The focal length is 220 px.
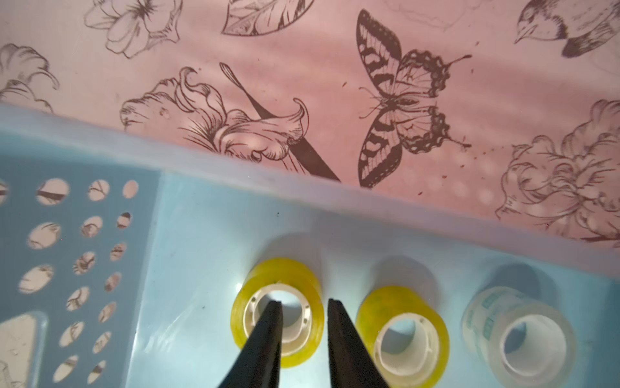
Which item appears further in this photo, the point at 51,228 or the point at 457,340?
the point at 457,340

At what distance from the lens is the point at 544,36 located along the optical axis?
0.419ft

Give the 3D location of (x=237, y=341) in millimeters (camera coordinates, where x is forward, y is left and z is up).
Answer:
(112, 35, -72)

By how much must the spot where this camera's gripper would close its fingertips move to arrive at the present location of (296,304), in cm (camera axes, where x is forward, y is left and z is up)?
(3.5, 0.6, -1.2)

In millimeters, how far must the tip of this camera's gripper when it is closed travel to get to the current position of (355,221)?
55

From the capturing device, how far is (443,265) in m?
0.129

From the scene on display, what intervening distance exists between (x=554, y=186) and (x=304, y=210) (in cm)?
15.0

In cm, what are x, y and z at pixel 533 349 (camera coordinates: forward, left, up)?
(12.3, -12.9, -8.3)

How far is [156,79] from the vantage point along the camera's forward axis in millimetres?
129

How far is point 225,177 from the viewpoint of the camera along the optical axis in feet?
0.417

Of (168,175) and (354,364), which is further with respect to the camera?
(168,175)

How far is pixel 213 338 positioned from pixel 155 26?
177mm

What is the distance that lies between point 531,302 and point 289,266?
0.131 meters

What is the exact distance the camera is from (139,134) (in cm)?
13.0

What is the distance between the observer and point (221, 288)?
13.0cm

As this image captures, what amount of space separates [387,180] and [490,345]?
0.318ft

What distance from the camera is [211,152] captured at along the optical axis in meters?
0.130

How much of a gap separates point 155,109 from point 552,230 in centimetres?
24.6

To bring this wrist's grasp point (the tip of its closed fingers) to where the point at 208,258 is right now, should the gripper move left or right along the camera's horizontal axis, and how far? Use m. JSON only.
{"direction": "left", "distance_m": 0.058}

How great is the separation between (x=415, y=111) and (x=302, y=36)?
79mm

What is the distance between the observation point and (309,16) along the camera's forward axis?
0.128 meters

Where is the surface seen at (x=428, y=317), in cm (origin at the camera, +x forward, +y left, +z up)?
(11.2, -6.4, -6.1)

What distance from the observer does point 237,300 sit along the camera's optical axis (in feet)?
0.369

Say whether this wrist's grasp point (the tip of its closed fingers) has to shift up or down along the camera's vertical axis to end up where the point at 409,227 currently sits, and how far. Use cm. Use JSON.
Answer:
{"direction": "up", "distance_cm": 3.1}

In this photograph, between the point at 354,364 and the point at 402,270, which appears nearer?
the point at 354,364
